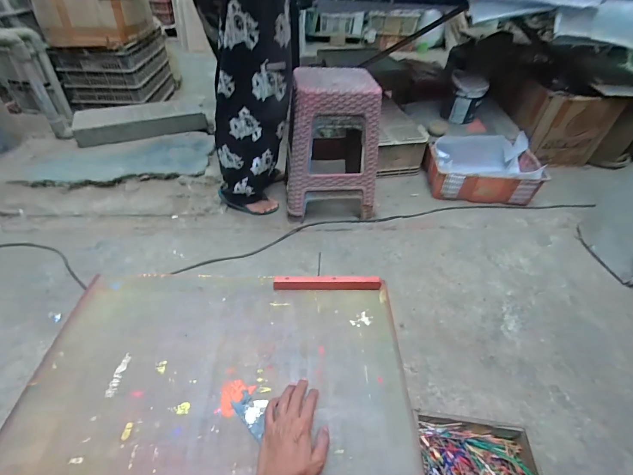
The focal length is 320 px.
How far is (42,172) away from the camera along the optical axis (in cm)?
136.4

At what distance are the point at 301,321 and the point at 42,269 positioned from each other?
0.975 metres

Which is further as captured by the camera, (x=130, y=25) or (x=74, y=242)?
(x=130, y=25)

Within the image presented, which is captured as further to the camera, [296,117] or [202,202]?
[202,202]

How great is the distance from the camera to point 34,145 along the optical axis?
1.458m

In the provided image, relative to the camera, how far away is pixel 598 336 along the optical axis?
100.7 cm

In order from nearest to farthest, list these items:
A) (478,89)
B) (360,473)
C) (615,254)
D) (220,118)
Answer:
(360,473), (220,118), (615,254), (478,89)

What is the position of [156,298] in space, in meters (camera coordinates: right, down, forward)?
(-0.321, 0.122, 0.648)

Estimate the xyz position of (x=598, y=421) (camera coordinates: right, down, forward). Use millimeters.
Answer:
(724, 473, 833)

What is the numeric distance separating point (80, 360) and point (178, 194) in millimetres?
894

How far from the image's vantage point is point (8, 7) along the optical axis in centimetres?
155.8

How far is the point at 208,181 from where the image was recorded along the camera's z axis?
4.509 feet

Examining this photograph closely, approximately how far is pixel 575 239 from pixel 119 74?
2.285 m

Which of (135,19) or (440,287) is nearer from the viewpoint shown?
(440,287)

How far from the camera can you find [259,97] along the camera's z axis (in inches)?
39.59

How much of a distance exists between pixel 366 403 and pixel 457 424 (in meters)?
0.381

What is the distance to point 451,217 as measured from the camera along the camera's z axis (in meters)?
1.384

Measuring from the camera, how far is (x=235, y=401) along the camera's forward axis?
51.8 cm

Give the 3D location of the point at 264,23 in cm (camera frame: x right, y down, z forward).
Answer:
(-13.8, -56.7, 85.9)

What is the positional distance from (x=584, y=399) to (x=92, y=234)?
1.628m

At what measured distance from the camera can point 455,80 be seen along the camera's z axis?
60.51 inches

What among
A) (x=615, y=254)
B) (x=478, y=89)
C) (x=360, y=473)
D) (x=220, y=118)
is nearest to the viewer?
(x=360, y=473)

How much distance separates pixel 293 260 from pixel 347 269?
7.74 inches
